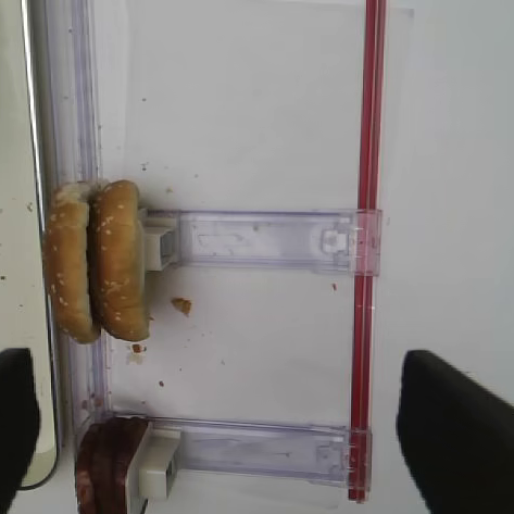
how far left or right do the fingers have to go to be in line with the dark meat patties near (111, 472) Something like 2.3 in to the left.
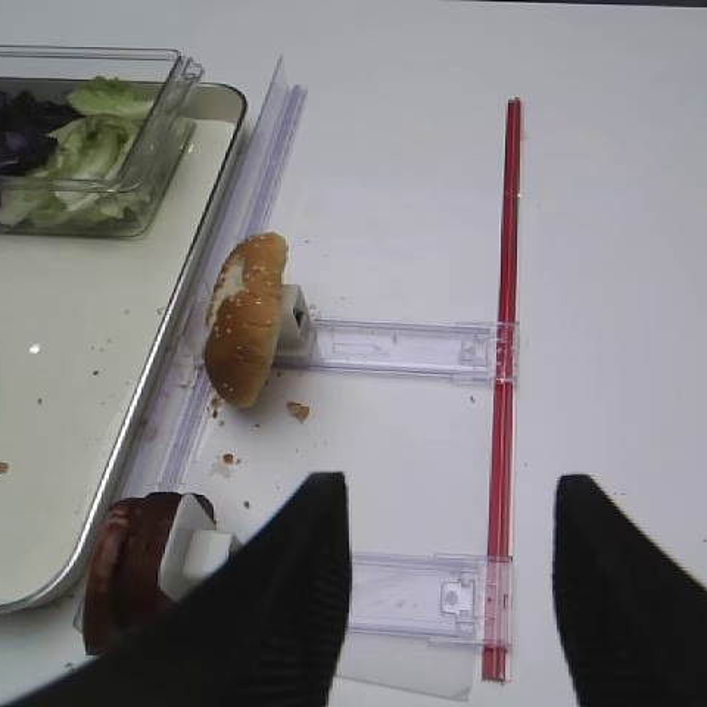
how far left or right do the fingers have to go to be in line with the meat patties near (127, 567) Something like 4.9 in to the left.
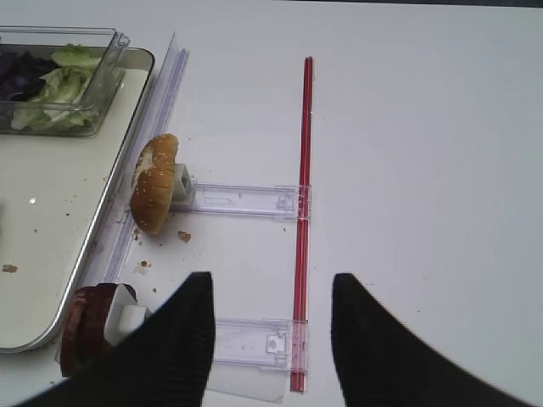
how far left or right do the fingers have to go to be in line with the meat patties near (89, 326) Something like 4.8 in to the left.
